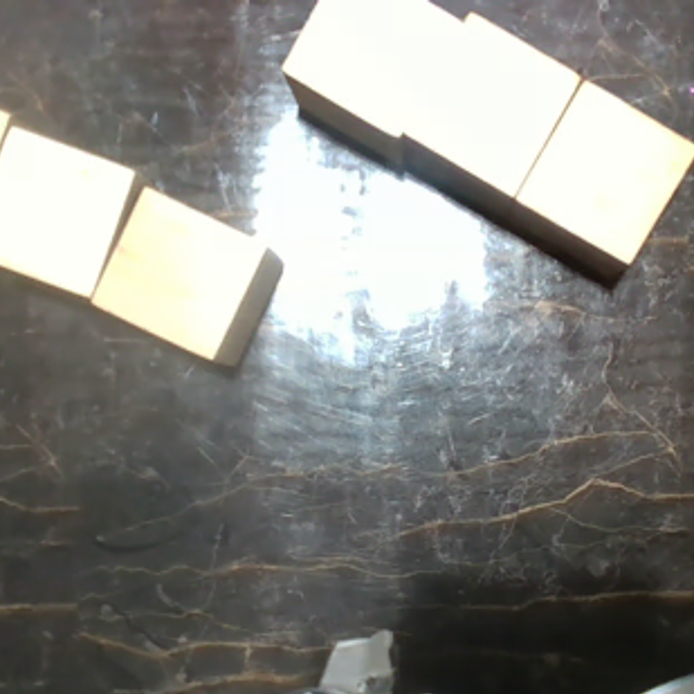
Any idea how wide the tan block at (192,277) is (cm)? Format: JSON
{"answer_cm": 6.3}
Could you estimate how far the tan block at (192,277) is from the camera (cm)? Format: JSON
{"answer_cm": 37.7}
